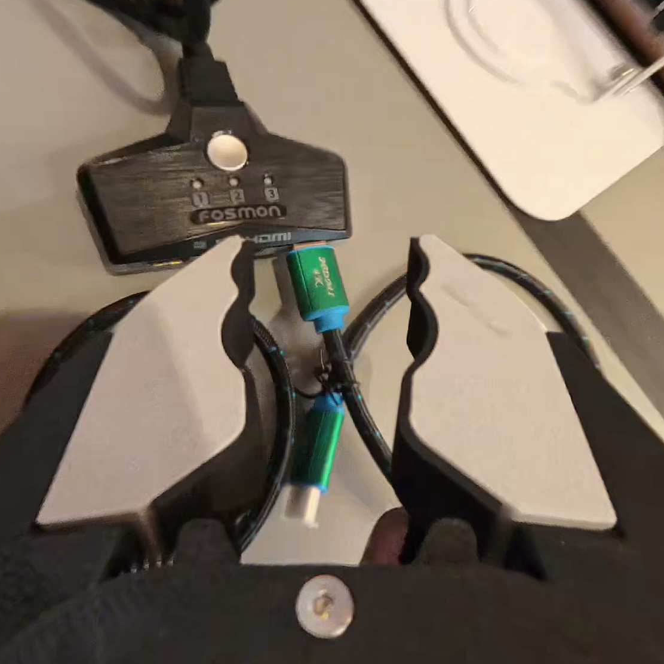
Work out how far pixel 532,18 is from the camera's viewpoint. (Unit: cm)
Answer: roughly 27.9 centimetres
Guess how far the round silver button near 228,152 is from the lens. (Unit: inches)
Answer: roughly 6.7 inches
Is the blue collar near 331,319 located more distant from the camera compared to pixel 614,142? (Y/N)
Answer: N
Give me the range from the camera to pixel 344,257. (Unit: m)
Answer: roughly 0.207 metres
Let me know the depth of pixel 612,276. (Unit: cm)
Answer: roughly 26.0 centimetres
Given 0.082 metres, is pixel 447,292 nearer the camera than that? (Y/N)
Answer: N
